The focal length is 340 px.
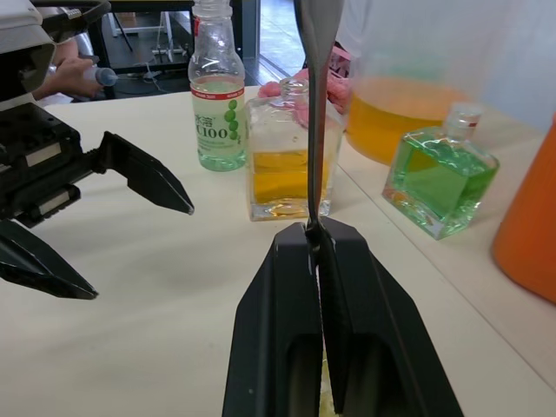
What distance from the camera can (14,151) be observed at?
18.0cm

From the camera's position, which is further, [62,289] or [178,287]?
[178,287]

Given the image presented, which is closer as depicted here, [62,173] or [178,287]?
[62,173]

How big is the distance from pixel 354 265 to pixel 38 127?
19.9 cm

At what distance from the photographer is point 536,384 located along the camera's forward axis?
9.83 inches

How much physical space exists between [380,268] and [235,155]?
379mm

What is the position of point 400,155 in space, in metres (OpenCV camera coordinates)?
(0.138, -0.057, 0.380)

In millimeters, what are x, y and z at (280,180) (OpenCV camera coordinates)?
(3, -27, 353)

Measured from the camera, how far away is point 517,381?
25.0 centimetres

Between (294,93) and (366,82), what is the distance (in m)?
0.17

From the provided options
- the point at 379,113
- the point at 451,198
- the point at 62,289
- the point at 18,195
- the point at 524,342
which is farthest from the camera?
the point at 379,113

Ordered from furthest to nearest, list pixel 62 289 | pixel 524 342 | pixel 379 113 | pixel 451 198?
pixel 379 113 → pixel 451 198 → pixel 524 342 → pixel 62 289

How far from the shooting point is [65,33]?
0.19 metres

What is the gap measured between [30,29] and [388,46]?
381 millimetres

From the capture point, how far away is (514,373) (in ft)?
0.84

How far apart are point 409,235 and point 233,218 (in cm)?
19.3

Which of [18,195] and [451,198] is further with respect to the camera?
[451,198]

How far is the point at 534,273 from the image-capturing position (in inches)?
11.84

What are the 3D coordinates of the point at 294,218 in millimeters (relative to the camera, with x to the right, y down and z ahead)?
(20, 13, 381)

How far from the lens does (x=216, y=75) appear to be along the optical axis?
0.38 m

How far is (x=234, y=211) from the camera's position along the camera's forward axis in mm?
382

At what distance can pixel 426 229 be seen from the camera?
0.37 meters

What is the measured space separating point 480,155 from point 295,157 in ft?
0.60
